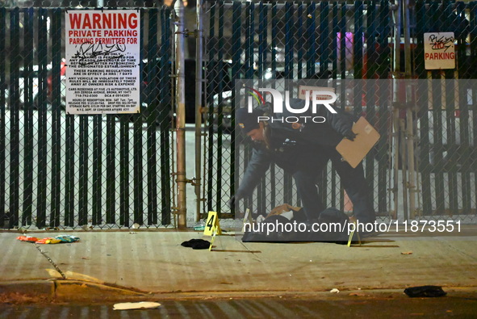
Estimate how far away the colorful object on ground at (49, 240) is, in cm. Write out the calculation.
Edge pixels: (35, 241), (61, 241)
Actual size across the view ≈ 26.6 cm
Size in the image = 61 − 35 = 26 px
Focal length ≈ 1520 px
Distance from the camera = focal length × actual size ÷ size in the image = 1520 × 26.6 ÷ 26 = 1555.1 cm
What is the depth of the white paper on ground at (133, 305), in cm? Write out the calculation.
Edge pixels: (112, 306), (160, 304)
Actual size across the view ≈ 38.0 cm
Size in the image = √((160 − 112)² + (306 − 304)²) = 48 px
Distance from the camera = focal length × actual size ÷ size in the image = 1520 × 38.0 ÷ 48 = 1203.3 cm
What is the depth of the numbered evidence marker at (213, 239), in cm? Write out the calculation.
Edge pixels: (215, 224), (211, 250)
Actual size across the view ≈ 28.2 cm
Size in the image = √((215 − 211)² + (250 − 224)²) = 26 px
Distance from the camera = focal length × actual size ÷ size in the image = 1520 × 28.2 ÷ 26 = 1648.6 cm
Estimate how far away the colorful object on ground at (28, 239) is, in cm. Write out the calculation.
Edge pixels: (16, 237), (38, 239)
Actual size across the view ≈ 23.4 cm
Size in the image = √((38 − 16)² + (239 − 237)²) = 22 px
Distance from the camera = focal length × actual size ÷ size in the image = 1520 × 23.4 ÷ 22 = 1616.7 cm
